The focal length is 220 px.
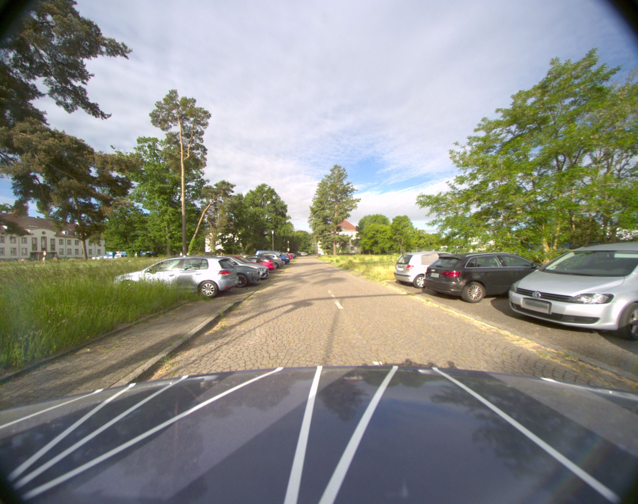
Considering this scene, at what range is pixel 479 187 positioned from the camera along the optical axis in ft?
39.2

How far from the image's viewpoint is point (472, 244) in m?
12.6

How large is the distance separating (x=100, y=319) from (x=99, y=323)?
0.69 metres

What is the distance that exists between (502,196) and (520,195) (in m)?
2.64

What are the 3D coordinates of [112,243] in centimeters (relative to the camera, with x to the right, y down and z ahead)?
(-5926, -318, 6388)

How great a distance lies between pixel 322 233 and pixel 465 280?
2743 inches

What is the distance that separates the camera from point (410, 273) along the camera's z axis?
9.14 metres

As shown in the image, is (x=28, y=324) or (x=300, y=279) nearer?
(x=28, y=324)

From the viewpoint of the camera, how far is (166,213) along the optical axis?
4758 cm

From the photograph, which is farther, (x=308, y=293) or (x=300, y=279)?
(x=300, y=279)

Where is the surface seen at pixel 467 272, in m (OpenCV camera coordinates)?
(4.17, 0.51, 6.35)

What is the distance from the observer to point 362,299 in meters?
7.69

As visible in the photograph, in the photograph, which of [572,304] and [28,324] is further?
[572,304]

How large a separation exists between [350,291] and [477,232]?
7147 mm

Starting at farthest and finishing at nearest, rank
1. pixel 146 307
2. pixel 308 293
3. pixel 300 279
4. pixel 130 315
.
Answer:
1. pixel 300 279
2. pixel 308 293
3. pixel 146 307
4. pixel 130 315

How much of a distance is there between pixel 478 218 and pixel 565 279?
8265 millimetres

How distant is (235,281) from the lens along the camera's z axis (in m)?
8.66

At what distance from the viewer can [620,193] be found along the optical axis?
399 inches

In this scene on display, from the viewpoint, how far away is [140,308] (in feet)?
16.7

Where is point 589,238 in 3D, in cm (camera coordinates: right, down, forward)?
(1576, -96, 1310)

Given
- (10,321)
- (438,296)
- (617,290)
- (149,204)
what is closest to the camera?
(10,321)

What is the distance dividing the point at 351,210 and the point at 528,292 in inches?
2635

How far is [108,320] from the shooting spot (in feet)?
13.9
